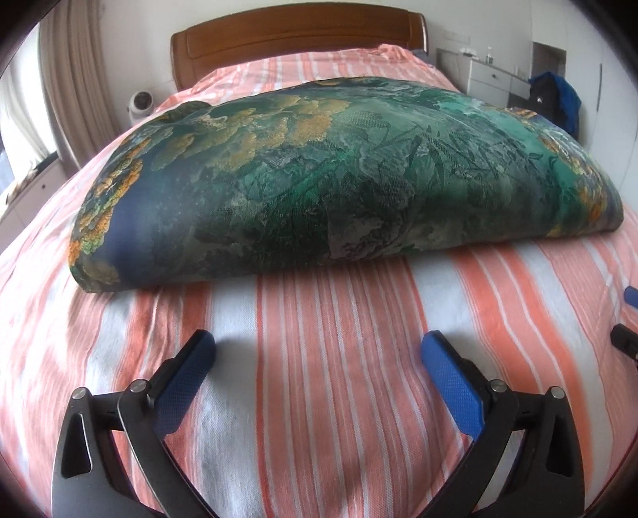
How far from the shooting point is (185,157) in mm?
92

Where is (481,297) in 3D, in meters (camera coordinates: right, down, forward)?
(0.090, 0.017, 0.111)

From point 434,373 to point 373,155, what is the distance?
0.092 m

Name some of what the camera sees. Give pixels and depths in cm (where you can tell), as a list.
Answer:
- folded cloth (339,179): 9.1 cm
- bed (327,359)

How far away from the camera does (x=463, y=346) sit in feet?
0.316

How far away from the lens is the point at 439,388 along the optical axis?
0.259 ft

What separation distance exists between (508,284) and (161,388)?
0.572 ft

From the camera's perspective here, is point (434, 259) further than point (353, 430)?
Yes

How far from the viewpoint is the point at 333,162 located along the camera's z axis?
0.091m

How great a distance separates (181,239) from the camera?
8.9cm

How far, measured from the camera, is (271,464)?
0.069 metres

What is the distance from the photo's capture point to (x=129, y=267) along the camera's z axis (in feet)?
0.293

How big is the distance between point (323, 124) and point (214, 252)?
73 mm

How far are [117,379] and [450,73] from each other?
6.825ft

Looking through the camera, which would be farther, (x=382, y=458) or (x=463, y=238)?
(x=463, y=238)

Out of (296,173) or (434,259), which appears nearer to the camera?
(296,173)

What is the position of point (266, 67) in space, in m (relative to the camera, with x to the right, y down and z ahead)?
(-0.261, -1.062, 1.000)

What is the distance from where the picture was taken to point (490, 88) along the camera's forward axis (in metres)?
1.019
